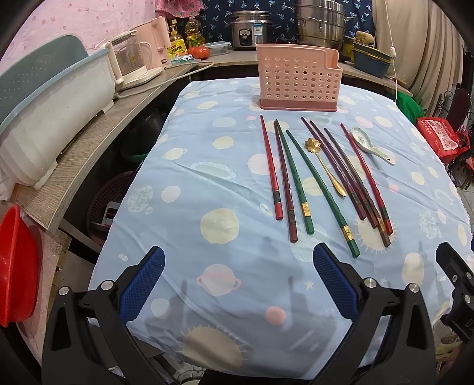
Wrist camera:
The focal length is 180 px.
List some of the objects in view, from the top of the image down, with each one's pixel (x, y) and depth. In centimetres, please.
red tomato: [202, 52], 68.0 cm
pink plastic basket: [292, 77], 30.3 cm
white ceramic spoon: [362, 139], 27.5 cm
gold spoon: [313, 145], 26.8 cm
dark brown chopstick: [364, 200], 19.9 cm
dark brown chopstick: [357, 204], 19.8 cm
red chopstick: [384, 213], 18.2 cm
red chopstick: [279, 214], 20.4 cm
green chopstick: [307, 219], 19.6 cm
dark brown chopstick: [380, 225], 17.4 cm
red chopstick: [292, 228], 19.2 cm
green chopstick: [352, 245], 16.6 cm

